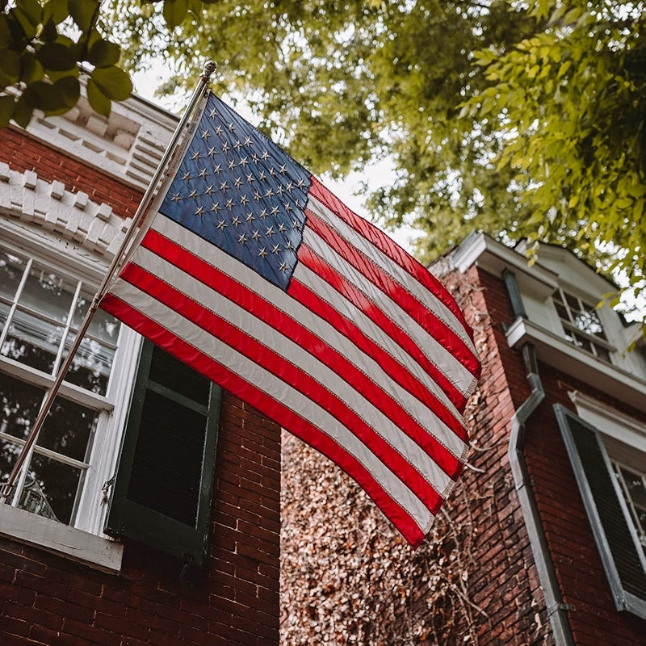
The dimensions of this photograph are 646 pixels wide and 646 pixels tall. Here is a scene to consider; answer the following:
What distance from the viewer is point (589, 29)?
6.91 metres

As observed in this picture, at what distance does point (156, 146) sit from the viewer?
7.41 m

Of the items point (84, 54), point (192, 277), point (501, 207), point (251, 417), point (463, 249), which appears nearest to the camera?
point (84, 54)

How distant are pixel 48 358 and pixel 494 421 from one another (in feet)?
16.0

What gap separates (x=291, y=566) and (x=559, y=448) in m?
3.82

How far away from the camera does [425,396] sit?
5.10 meters

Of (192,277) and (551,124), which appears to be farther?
(551,124)

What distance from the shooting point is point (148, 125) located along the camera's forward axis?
297 inches

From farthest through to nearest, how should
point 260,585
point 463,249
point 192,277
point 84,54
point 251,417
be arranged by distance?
point 463,249 > point 251,417 > point 260,585 > point 192,277 > point 84,54

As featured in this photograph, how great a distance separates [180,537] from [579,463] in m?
4.52

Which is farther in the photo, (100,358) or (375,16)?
(375,16)

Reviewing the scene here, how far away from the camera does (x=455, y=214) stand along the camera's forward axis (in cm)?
1427

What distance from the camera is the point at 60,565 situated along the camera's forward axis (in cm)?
446

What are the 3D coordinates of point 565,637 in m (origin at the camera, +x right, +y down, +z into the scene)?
(1.94, 2.51, 6.38)

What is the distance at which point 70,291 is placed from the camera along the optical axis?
6.14 meters

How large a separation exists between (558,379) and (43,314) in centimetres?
599

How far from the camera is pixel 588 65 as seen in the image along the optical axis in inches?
269

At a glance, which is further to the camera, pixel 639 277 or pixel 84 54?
pixel 639 277

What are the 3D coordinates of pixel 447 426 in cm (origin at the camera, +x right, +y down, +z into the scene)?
(80, 66, 510)

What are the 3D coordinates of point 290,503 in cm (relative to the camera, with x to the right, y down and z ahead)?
(-44, 245, 1087)

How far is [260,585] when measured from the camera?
528 cm

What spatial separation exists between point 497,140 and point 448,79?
96.6 inches

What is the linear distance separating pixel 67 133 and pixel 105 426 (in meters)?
2.95
